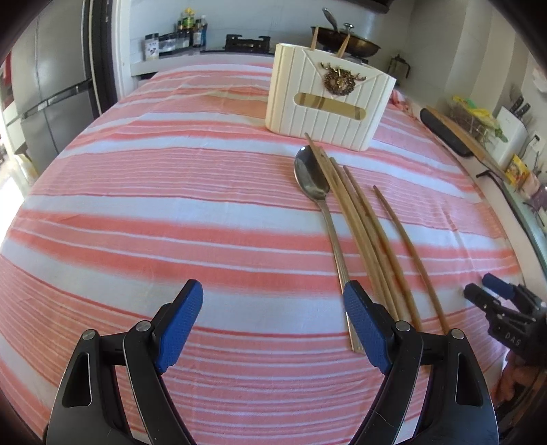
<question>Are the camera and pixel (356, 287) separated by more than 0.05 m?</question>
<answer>Yes.</answer>
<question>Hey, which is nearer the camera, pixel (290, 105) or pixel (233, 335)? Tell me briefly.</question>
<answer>pixel (233, 335)</answer>
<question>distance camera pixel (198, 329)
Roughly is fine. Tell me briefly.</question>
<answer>It's 0.11 m away.</answer>
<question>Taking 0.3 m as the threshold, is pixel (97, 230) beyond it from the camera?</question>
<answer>No.</answer>
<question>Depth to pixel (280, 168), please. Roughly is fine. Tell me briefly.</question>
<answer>0.22 m, roughly.</answer>
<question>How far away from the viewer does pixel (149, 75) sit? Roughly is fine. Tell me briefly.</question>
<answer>Somewhere near 0.51 m.</answer>
